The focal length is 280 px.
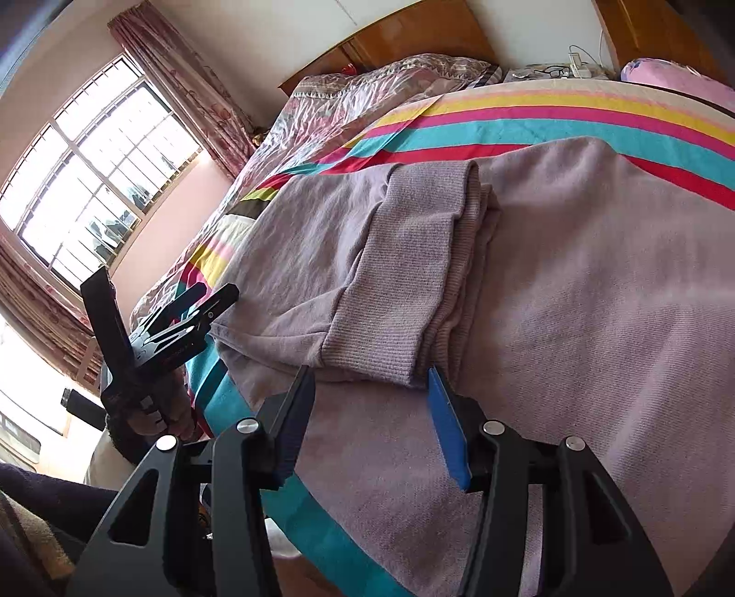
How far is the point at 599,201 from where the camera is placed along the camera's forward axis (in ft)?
0.396

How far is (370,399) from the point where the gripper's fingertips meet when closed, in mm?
21

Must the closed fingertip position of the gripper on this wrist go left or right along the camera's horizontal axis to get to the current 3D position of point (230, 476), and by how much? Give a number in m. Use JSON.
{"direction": "left", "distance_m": 0.034}

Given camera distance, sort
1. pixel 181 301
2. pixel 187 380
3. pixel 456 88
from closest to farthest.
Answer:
pixel 181 301
pixel 187 380
pixel 456 88

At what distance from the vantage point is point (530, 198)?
0.502 feet

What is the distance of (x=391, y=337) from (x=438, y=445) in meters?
0.055

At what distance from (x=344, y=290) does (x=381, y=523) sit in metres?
0.128

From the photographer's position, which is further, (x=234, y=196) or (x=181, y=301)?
(x=234, y=196)

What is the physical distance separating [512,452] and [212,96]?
97.51 inches

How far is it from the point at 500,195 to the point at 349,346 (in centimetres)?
13.9

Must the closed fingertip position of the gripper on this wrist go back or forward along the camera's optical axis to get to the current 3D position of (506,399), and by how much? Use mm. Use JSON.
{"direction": "back", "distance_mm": 22}

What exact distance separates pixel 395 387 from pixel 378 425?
0.072ft

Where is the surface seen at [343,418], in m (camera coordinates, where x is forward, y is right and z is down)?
(0.147, -0.014, 0.063)

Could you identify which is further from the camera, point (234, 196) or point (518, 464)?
point (234, 196)

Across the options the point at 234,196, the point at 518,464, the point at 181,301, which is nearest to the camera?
the point at 518,464

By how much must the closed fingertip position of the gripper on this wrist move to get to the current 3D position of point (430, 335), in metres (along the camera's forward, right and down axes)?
(-0.004, 0.026, -0.023)

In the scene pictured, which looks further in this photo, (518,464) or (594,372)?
(594,372)

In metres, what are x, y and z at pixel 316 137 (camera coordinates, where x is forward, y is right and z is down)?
(1.256, -0.272, -0.850)

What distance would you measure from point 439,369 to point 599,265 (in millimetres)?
101

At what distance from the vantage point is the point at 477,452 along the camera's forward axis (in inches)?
2.67

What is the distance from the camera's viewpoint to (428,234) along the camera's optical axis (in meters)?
0.149

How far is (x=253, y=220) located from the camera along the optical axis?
41.9 centimetres

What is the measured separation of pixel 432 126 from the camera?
1.036 ft

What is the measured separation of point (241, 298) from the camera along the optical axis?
0.245 metres

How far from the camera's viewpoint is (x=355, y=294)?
159mm

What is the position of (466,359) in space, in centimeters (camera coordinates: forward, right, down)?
(12.5, 4.5, 2.6)

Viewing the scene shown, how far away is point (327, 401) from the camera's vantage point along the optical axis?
0.159 meters
